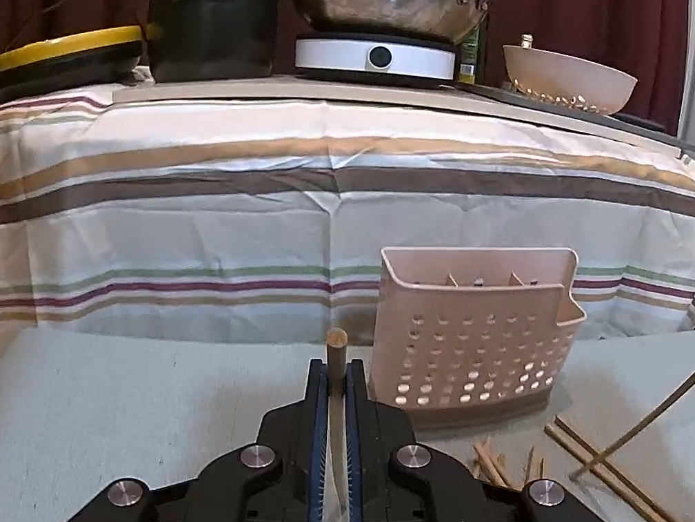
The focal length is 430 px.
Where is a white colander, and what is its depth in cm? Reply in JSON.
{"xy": [571, 82], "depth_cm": 50.4}
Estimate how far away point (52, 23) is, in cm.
74.1
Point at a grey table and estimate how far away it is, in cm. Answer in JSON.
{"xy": [96, 431], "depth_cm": 31.7}
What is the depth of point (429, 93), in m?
0.53
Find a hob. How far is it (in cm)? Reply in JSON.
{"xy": [336, 59], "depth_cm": 54.2}
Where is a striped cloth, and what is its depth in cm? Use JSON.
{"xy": [337, 210], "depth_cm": 48.6}
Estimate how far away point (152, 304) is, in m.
0.54
